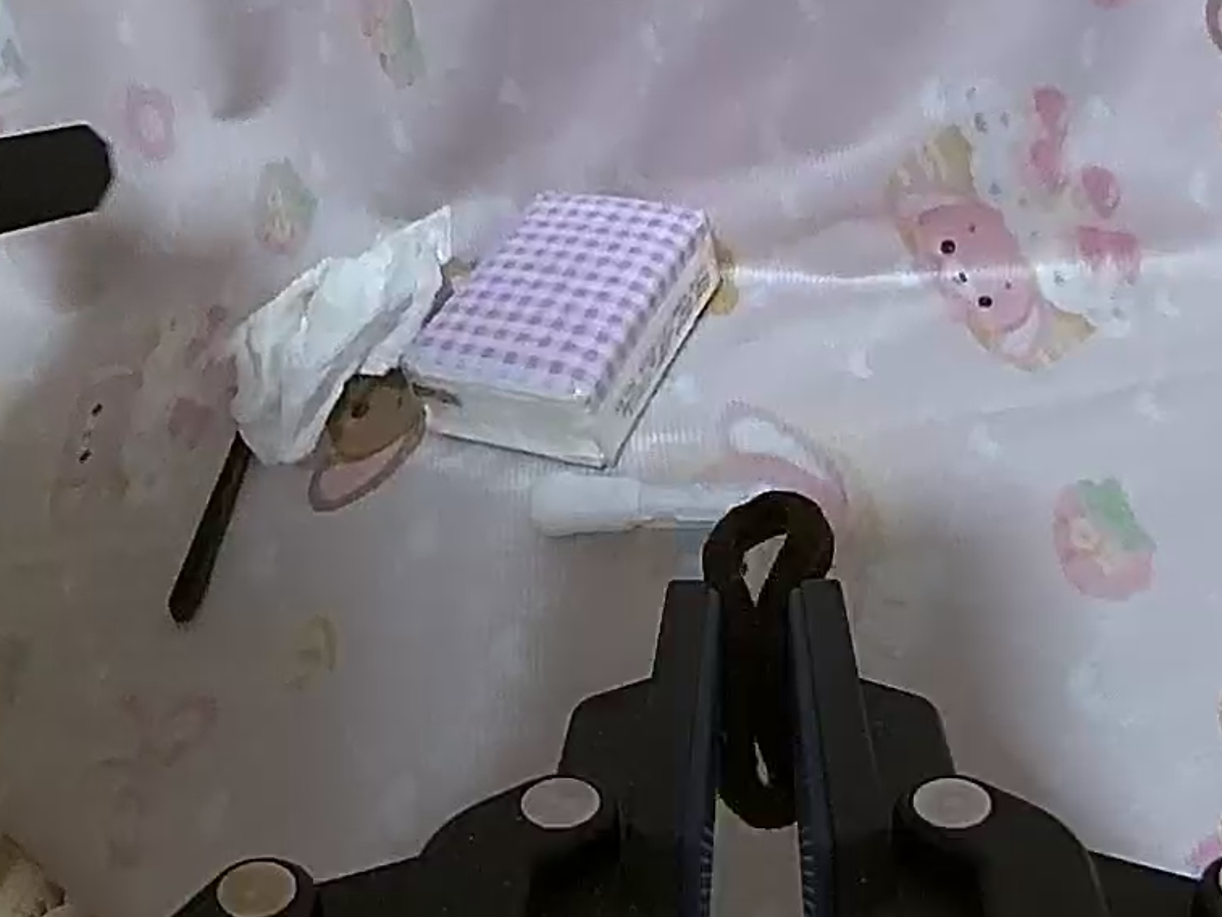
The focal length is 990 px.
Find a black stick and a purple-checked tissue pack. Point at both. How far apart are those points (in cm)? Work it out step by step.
Black stick: pixel (209, 541), depth ≈ 21.7 cm
Purple-checked tissue pack: pixel (577, 299), depth ≈ 23.2 cm
Offset in the image plane ≈ 11.1 cm
Depth offset = 23.2 - 21.7 = 1.5 cm
Straight-line distance = √(offset in the image plane² + depth offset²) = √(11.1² + 1.5²) = 11.2 cm
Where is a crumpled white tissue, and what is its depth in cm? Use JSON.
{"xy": [343, 331], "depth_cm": 24.5}
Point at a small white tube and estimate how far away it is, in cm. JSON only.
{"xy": [617, 504], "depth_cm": 21.2}
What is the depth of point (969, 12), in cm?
22.0
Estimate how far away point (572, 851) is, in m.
0.069
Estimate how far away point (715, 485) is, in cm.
21.8
